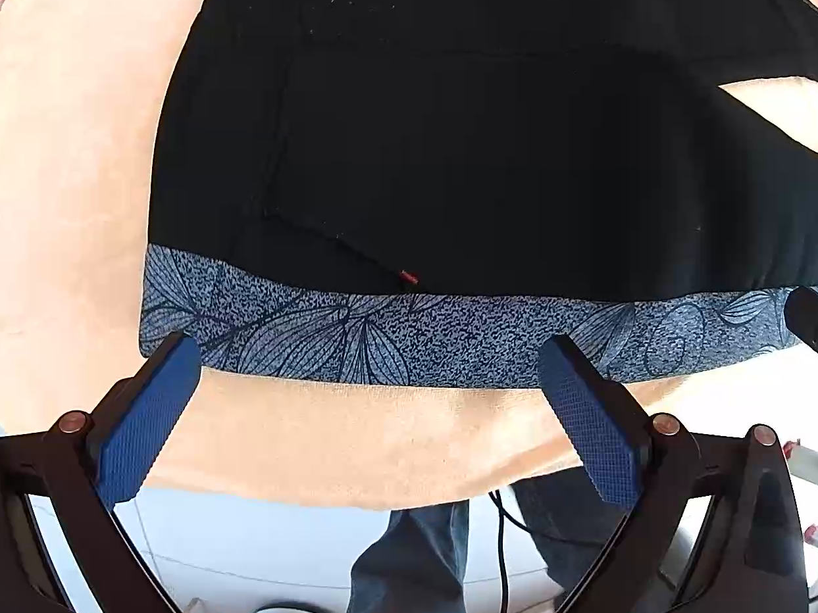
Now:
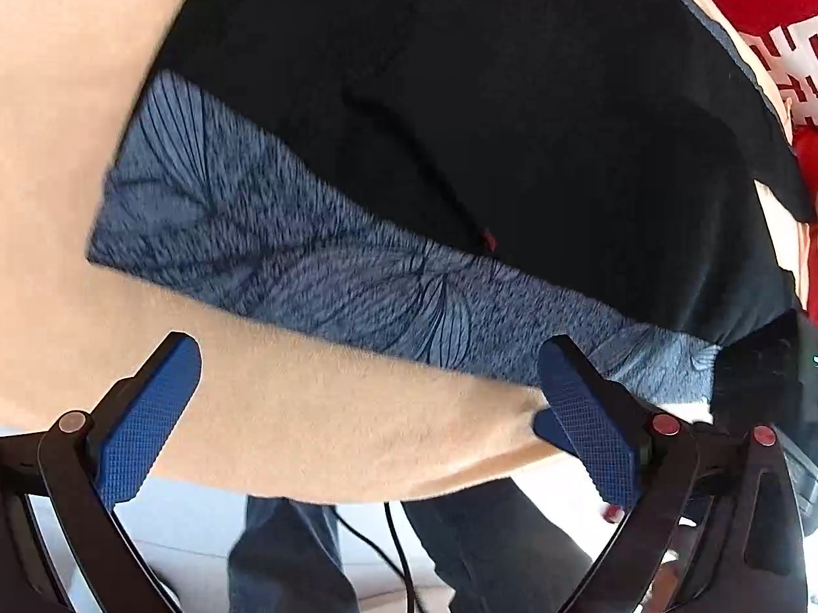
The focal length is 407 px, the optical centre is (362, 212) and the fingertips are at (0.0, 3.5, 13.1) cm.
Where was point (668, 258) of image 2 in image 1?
[637, 224]
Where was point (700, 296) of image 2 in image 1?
[702, 247]
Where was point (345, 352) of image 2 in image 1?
[322, 385]
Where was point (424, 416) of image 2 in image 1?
[419, 425]
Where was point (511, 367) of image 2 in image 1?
[466, 376]
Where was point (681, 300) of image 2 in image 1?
[667, 264]
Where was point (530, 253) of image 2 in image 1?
[458, 275]
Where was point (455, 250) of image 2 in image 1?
[375, 296]
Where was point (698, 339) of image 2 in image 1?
[720, 293]
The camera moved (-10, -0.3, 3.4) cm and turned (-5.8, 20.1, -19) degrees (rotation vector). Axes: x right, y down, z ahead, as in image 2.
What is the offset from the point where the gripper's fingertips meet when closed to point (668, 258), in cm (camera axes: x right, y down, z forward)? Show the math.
In image 1: (637, 224)
Lens distortion: too large to triangulate
Estimated depth ≈ 18.6 cm
Right of the camera ≈ 17.8 cm
Down from the camera ≈ 2.7 cm
Offset = (right, down, depth) - fingertips = (17.8, 2.7, 18.6) - (0.0, 3.5, 13.1) = (17.8, -0.8, 5.5) cm
Between the fingers? no
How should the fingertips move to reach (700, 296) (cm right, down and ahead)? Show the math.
In image 1: (702, 247)
Lens distortion: too large to triangulate
Estimated depth ≈ 19.2 cm
Right of the camera ≈ 22.0 cm
Down from the camera ≈ 5.5 cm
Offset = (right, down, depth) - fingertips = (22.0, 5.5, 19.2) - (0.0, 3.5, 13.1) = (22.0, 2.0, 6.1) cm
Between the fingers? no
